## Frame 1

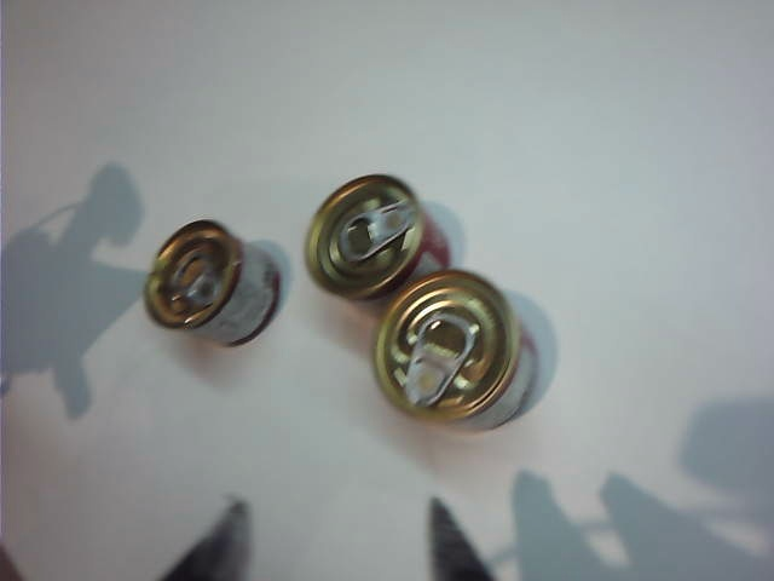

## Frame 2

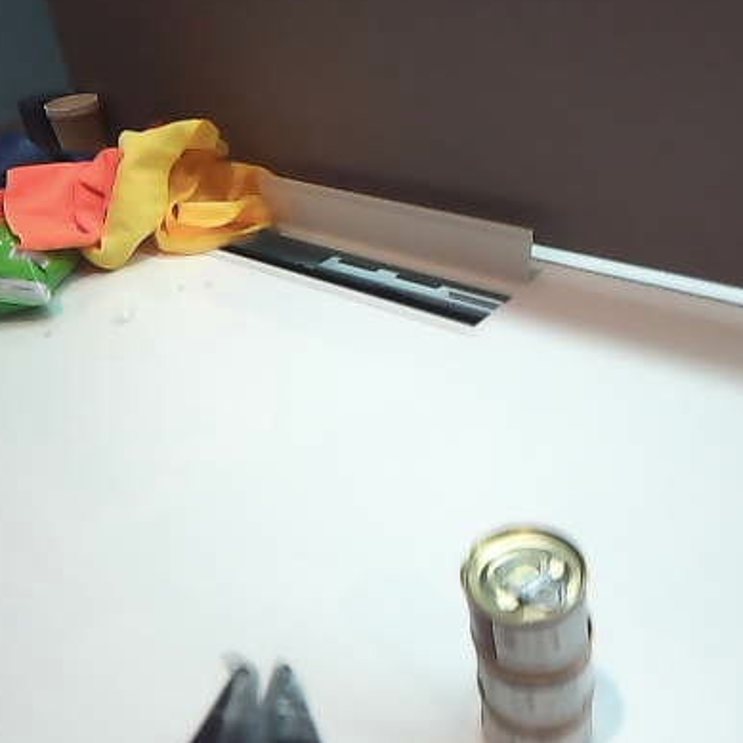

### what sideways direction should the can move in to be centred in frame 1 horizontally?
Right

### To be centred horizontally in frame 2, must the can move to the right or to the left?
Left

